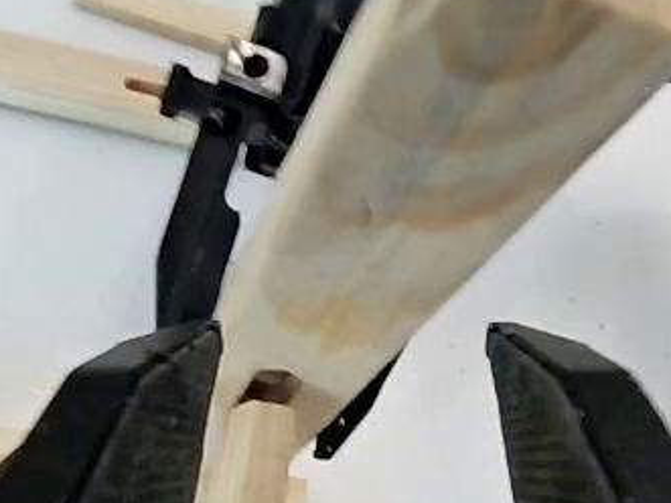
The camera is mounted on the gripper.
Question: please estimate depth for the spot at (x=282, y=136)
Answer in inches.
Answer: 7 inches

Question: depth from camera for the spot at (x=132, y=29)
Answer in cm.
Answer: 40 centimetres

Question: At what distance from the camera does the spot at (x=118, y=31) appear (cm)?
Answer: 40 centimetres

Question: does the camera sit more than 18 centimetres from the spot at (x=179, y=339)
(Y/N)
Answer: N

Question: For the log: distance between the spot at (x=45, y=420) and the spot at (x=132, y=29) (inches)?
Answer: 15 inches

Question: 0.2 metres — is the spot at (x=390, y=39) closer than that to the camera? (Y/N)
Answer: Y

